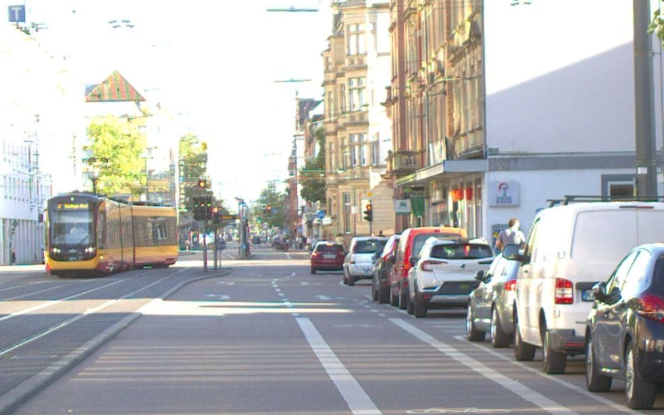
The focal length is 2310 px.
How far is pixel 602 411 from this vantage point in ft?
66.4

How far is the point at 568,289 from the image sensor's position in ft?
85.2

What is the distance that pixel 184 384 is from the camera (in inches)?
956

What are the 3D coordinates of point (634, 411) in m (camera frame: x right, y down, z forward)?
(2.63, 1.77, 20.14)

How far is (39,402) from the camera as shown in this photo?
20906 millimetres

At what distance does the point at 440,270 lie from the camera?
44669mm

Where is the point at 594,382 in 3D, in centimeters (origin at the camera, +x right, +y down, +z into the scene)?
(275, 183, 2436)

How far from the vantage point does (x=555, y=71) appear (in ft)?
248

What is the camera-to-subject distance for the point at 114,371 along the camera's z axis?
86.6 ft

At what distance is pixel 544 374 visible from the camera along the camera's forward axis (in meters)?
25.8

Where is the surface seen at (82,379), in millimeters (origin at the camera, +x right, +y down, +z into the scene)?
(-2725, 1864, 25139)

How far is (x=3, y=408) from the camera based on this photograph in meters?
19.8
